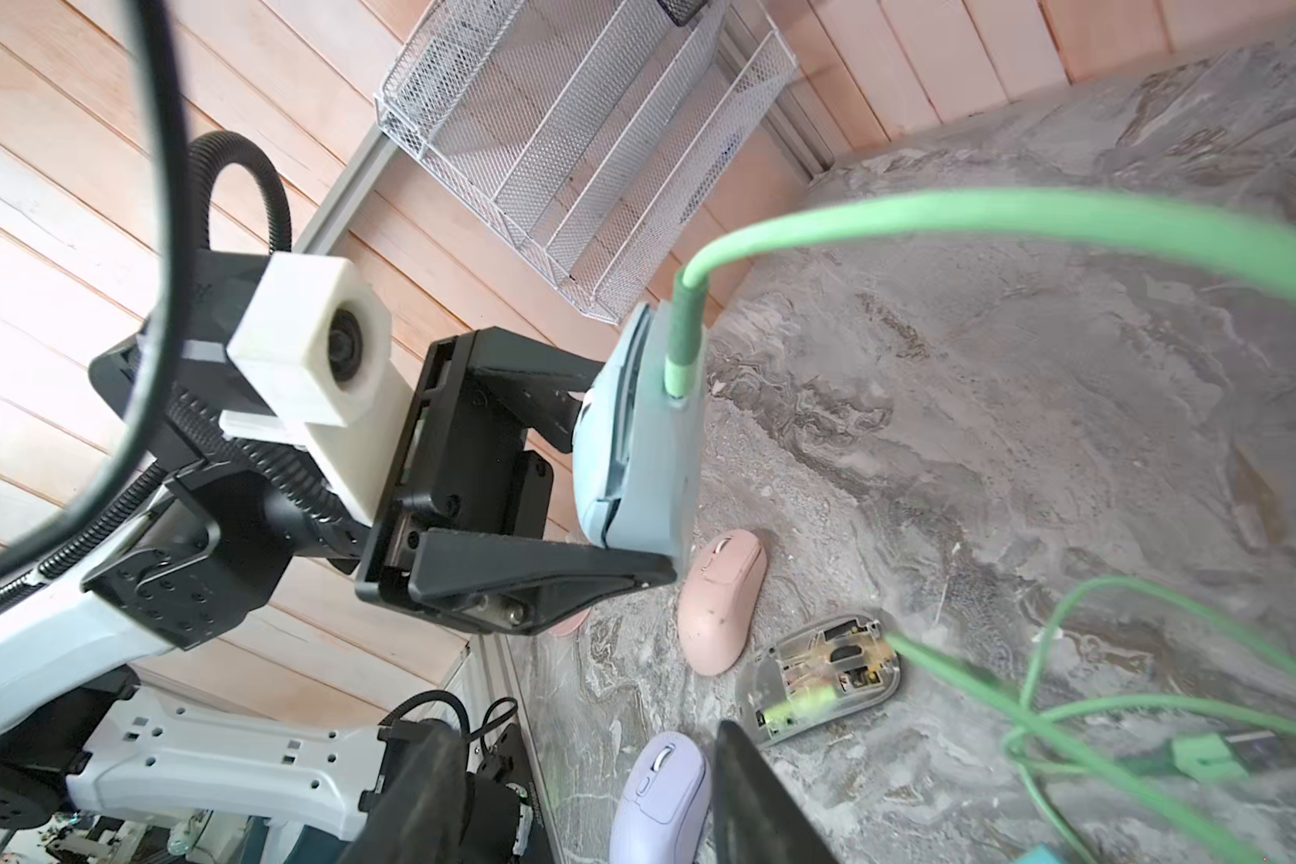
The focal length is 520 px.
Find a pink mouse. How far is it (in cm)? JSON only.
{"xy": [725, 577], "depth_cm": 39.8}
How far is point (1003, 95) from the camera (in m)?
0.495
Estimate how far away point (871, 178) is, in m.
0.579
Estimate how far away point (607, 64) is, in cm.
52.2
